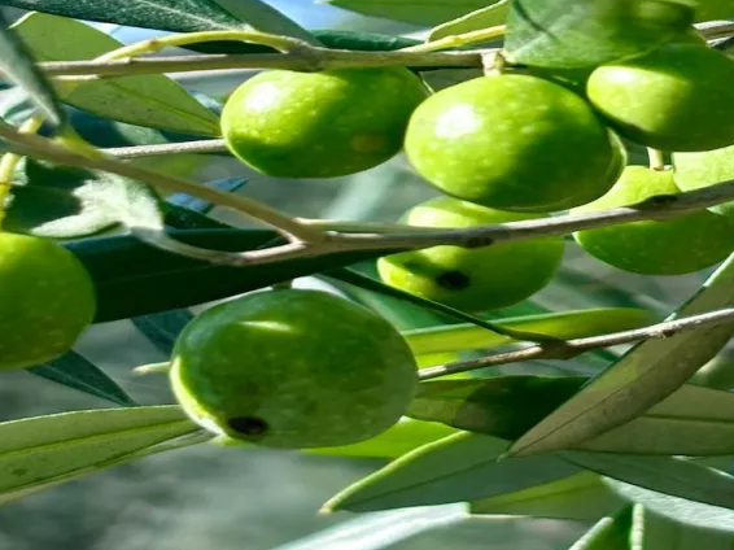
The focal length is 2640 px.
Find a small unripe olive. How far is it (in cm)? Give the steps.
Location: (292, 371)
Edge pixels: (171, 365), (414, 375)
Size in pixels = sqrt((414 - 171)^2 + (375 - 365)^2) = 243 px
Physical size: about 1.7 cm
Depth = focal length * physical size / size in pixels = 2640 * 1.7 / 243 = 18.5 cm
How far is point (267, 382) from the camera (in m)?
0.184
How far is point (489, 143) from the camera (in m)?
0.178
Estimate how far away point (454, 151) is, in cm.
17.8
